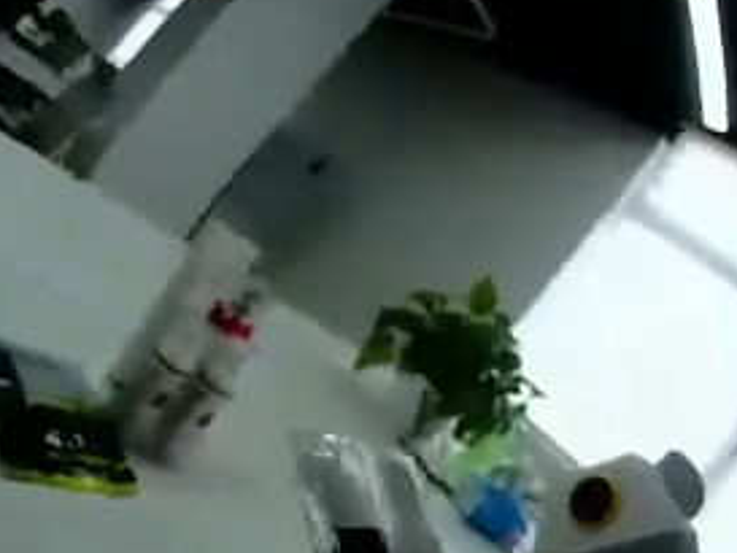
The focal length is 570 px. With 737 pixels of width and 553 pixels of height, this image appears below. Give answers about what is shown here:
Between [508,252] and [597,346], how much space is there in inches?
26.55

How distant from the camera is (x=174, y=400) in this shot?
42.5 cm

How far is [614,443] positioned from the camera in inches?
88.89

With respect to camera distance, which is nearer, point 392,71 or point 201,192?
point 201,192

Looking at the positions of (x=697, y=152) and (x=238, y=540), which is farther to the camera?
(x=697, y=152)

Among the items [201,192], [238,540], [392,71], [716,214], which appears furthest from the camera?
[392,71]

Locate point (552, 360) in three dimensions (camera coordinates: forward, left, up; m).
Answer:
(2.559, -0.857, -0.375)

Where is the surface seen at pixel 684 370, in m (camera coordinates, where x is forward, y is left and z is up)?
(2.226, -1.393, -0.376)

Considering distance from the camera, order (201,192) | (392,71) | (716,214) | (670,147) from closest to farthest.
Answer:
(716,214) → (670,147) → (201,192) → (392,71)

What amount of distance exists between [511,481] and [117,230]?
0.993m

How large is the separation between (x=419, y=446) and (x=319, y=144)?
116.27 inches

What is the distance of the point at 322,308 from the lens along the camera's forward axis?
3220mm

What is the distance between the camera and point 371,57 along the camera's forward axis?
396.3cm

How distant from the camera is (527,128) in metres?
3.119

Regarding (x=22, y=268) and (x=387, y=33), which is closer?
(x=22, y=268)

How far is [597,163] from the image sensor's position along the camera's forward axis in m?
2.839

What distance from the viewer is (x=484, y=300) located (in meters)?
1.258

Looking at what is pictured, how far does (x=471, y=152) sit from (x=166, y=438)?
3011mm

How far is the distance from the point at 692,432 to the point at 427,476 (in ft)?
5.548

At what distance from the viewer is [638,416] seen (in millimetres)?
2254

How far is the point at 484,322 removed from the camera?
1.235 meters

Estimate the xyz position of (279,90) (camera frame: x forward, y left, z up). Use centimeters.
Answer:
(303.9, 48.2, 103.9)

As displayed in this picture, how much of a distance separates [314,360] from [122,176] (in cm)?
199.1
